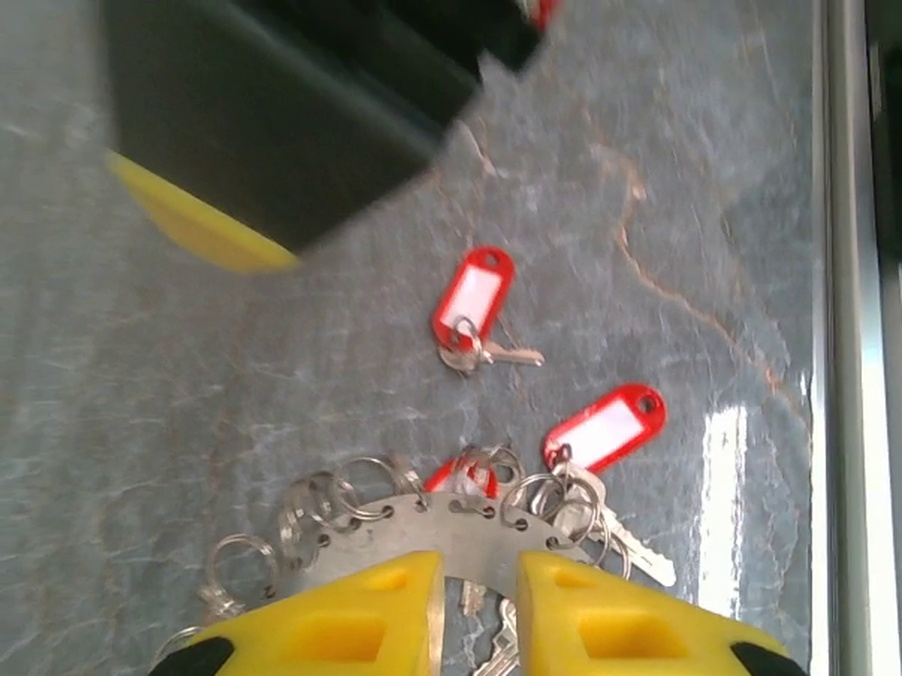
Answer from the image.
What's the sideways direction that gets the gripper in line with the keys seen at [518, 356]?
right
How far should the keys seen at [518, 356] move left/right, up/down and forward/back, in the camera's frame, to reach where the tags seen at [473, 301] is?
left by 1.7 centimetres, up by 2.2 centimetres, forward by 0.5 centimetres
